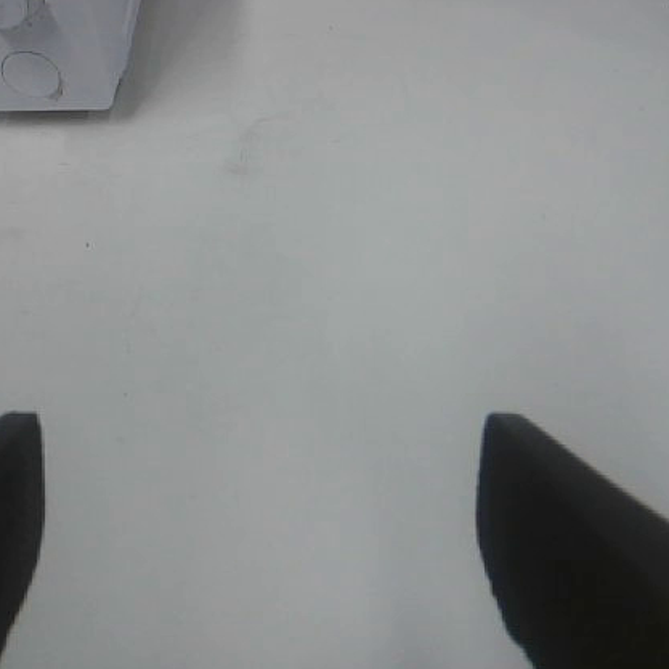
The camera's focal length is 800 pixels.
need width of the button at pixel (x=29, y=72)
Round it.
Approx. 4 cm
